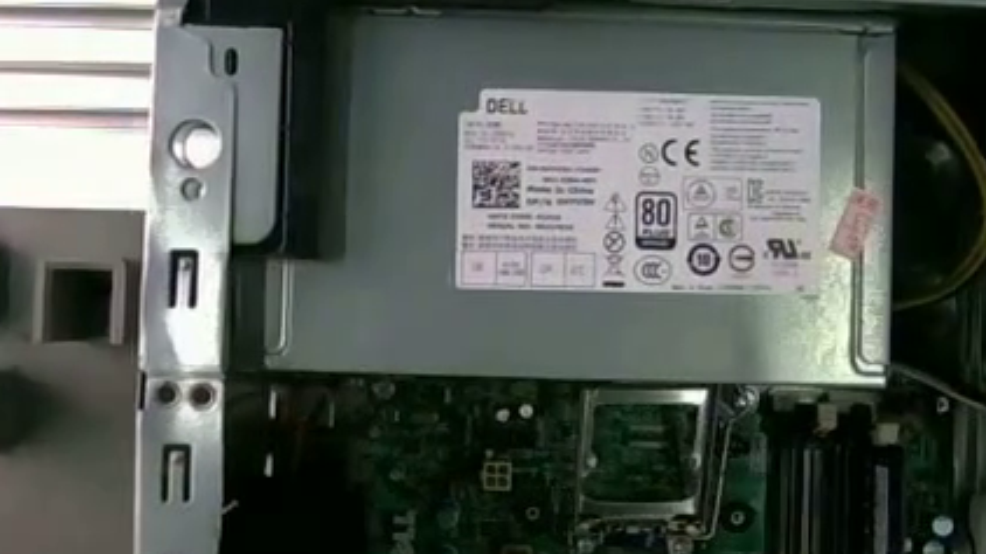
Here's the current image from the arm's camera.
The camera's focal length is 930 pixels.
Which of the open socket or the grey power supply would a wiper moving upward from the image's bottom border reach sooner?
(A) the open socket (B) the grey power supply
A
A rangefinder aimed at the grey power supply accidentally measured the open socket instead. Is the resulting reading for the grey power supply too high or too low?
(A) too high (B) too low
A
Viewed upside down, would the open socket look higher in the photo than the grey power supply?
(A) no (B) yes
B
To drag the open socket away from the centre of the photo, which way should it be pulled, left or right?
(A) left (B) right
B
